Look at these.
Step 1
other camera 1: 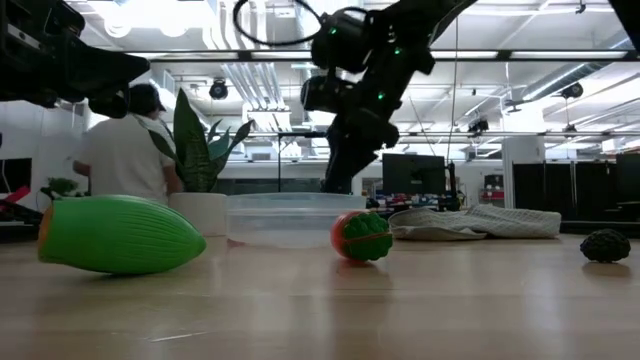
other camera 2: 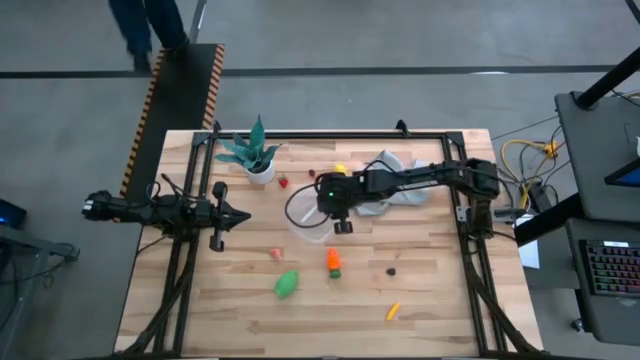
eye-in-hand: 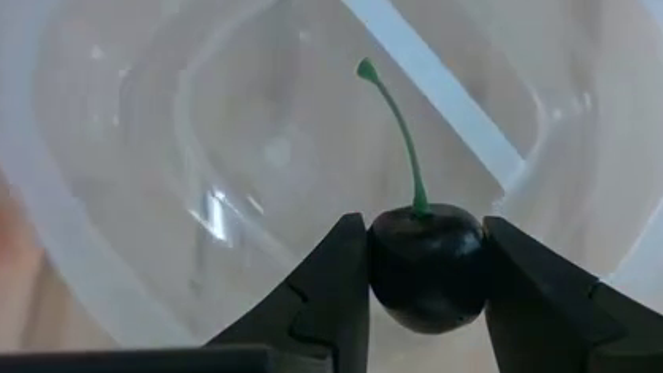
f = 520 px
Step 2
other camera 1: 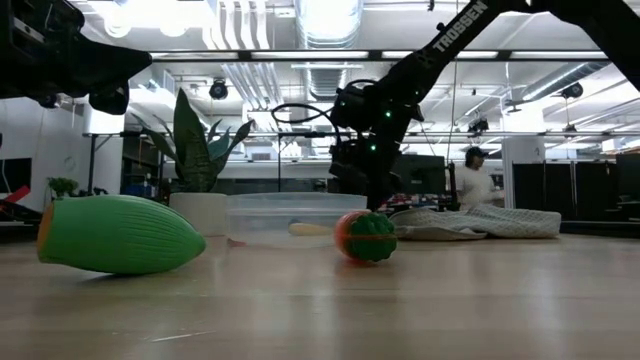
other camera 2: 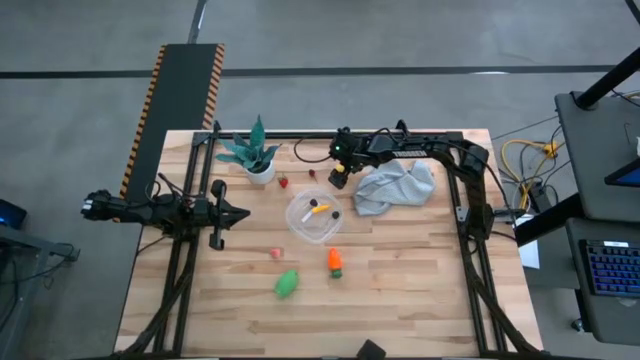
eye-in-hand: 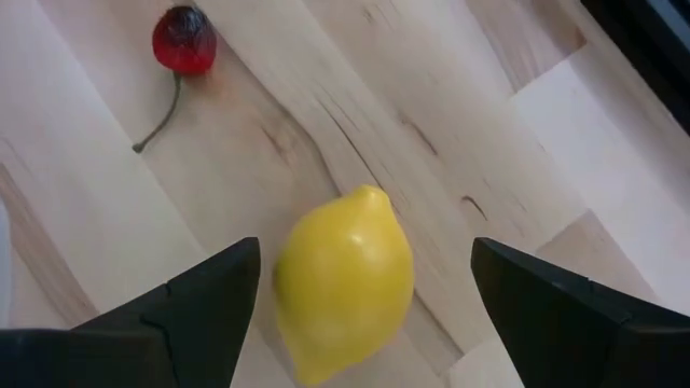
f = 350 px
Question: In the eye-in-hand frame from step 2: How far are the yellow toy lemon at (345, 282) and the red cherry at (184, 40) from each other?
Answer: roughly 101 mm

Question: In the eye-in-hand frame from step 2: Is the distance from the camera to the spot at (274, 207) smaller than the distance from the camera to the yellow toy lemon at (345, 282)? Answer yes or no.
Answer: no

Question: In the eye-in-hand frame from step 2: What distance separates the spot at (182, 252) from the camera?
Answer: I'd estimate 132 mm.

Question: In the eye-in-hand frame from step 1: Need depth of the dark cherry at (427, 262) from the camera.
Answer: The dark cherry at (427, 262) sits about 93 mm away.

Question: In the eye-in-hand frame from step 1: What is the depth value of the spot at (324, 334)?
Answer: That's 63 mm.

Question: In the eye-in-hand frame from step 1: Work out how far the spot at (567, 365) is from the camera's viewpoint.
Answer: That's 66 mm.

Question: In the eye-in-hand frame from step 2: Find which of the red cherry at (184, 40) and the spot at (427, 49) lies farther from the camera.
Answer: Looks like the spot at (427, 49).

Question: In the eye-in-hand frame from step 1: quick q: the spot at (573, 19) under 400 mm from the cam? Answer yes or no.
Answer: yes

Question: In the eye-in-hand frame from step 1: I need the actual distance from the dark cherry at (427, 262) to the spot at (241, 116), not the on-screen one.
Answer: That's roughly 96 mm.

